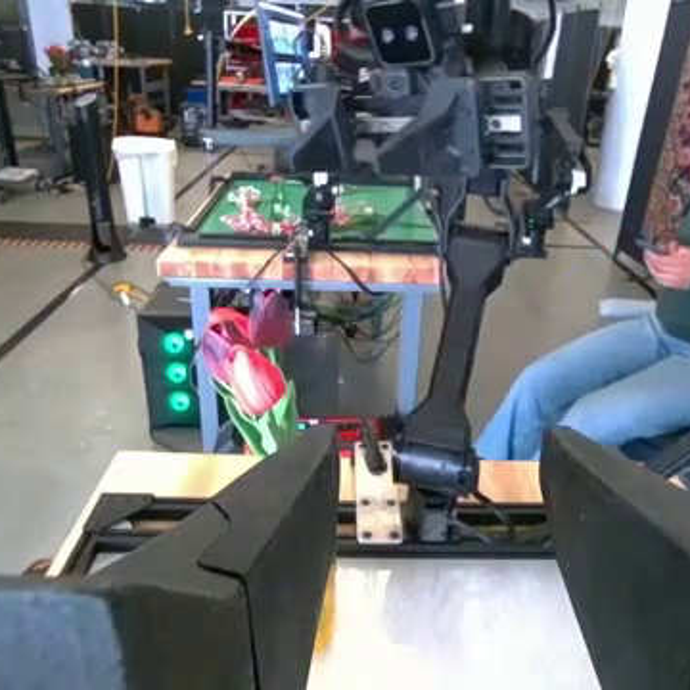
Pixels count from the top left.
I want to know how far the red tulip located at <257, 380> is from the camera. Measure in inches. 15.7 in.
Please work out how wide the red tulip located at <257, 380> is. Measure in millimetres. 35 mm.
